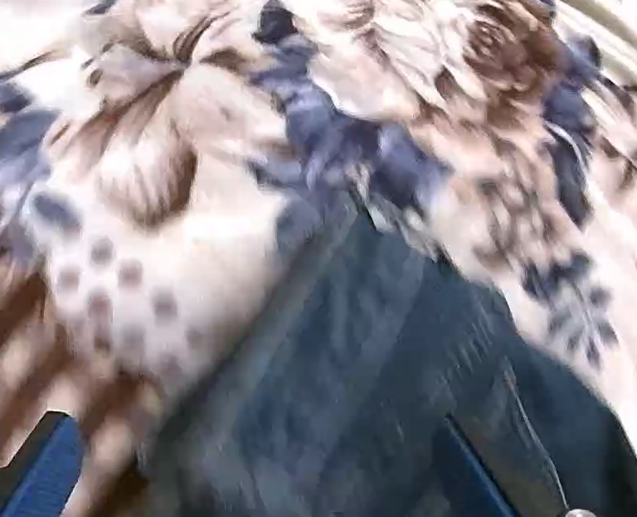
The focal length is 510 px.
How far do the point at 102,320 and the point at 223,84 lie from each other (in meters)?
0.122

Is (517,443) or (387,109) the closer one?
(517,443)

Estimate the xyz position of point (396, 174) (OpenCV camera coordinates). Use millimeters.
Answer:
(37, -39, 236)

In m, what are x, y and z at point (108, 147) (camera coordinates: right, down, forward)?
(-0.093, -0.050, 0.211)

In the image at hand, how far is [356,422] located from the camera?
0.172 m

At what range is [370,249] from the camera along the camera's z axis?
19.7 cm

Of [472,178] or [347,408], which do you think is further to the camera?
[472,178]

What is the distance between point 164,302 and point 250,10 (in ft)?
0.521

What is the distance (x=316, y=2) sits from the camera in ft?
0.836

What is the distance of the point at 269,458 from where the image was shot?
16.1cm

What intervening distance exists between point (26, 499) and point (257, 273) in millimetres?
139

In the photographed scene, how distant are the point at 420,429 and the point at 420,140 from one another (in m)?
0.139

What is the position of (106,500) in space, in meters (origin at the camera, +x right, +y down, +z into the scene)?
(-0.079, 0.093, 0.168)

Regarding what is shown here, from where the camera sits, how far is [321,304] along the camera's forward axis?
185 mm

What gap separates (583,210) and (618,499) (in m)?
0.151

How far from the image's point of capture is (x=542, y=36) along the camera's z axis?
0.940 ft

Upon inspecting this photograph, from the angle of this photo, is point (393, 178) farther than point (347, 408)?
Yes

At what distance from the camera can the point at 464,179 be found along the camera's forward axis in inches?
9.59

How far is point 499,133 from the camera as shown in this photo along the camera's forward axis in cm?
25.6

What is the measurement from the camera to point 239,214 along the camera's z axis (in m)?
0.212

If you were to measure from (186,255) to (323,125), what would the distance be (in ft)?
0.294
